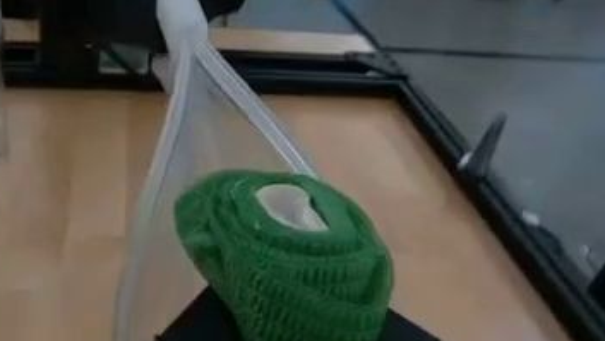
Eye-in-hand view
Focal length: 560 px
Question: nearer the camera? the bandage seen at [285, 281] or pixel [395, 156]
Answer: the bandage seen at [285, 281]

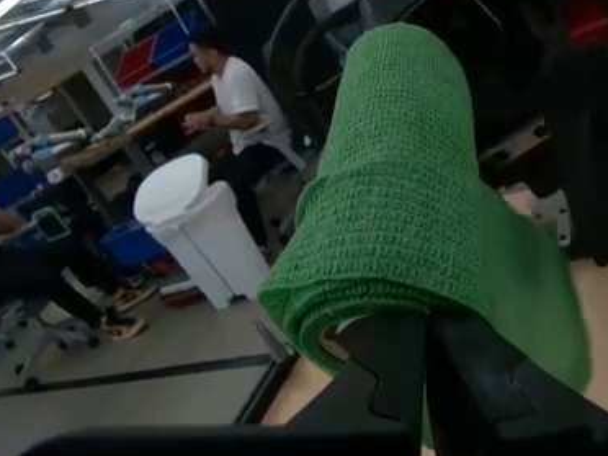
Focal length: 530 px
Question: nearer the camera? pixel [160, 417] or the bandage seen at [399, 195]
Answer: the bandage seen at [399, 195]

